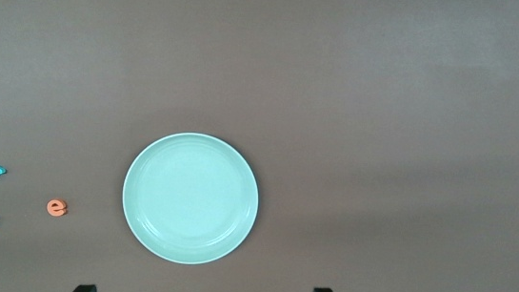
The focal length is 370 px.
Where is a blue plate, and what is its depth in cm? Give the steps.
Location: (190, 189)
Edge pixels: (123, 198), (257, 198)
Size in pixels = 257 - 123 = 134 px
Actual size ≈ 19.7 cm
Depth = focal length × actual size / size in pixels = 370 × 19.7 / 134 = 54.4 cm
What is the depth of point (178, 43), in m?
0.526
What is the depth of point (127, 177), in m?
0.531
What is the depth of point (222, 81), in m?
0.536
